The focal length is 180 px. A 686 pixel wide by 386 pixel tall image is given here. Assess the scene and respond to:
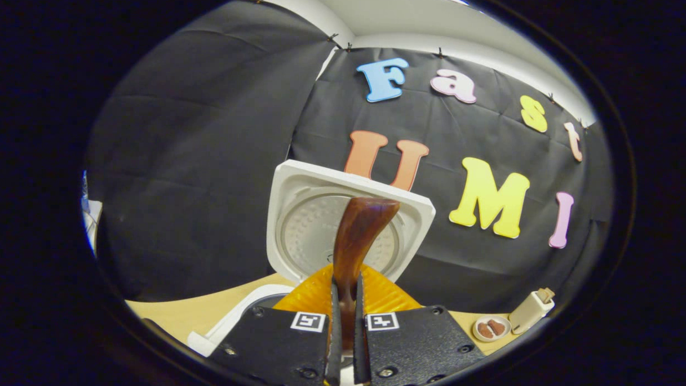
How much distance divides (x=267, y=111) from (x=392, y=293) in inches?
29.63

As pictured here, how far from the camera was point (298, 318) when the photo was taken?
0.197ft

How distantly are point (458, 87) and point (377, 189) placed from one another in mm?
805

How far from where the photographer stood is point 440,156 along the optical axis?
0.588 meters

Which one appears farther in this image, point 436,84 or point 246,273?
point 246,273

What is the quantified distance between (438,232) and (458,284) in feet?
0.858

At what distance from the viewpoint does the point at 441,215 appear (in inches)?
22.32

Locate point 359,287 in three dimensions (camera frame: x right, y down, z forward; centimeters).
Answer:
(1.0, 6.6, 9.7)

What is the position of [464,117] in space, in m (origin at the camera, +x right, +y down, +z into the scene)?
(0.499, -0.354, 0.555)

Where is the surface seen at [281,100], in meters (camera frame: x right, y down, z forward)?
(-0.258, -0.441, 0.635)

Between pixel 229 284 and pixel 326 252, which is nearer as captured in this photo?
pixel 326 252

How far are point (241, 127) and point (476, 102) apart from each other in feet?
3.203

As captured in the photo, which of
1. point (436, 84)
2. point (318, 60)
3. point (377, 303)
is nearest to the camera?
point (377, 303)

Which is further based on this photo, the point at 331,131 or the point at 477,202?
the point at 331,131

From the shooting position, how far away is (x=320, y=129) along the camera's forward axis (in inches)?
28.63

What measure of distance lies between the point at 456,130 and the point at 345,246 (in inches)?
28.42

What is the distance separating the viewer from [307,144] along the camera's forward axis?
736 millimetres

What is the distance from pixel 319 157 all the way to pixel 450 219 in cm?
57.7

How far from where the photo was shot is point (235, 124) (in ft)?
1.716

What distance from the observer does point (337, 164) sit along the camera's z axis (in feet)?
2.313

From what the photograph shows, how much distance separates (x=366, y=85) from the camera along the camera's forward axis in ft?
2.297

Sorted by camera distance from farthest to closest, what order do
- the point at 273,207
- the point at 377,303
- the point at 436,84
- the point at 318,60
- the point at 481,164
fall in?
the point at 318,60 > the point at 436,84 > the point at 481,164 > the point at 273,207 > the point at 377,303

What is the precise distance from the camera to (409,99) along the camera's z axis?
63.5 centimetres
